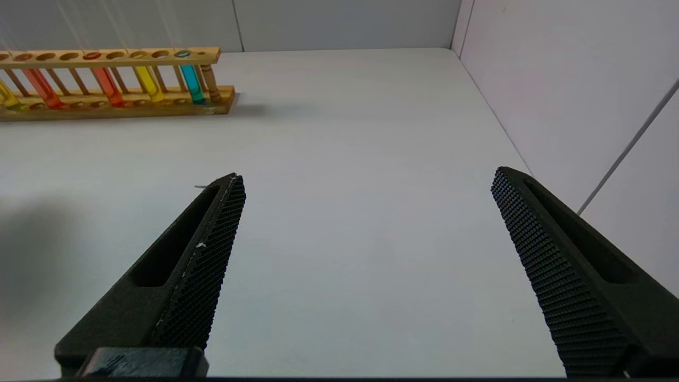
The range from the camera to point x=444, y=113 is 54.6cm.
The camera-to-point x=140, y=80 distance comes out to 51.4cm.
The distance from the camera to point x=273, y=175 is 42.0cm.
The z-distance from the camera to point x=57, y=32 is 65.2cm.
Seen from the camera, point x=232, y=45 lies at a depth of 70.9cm.
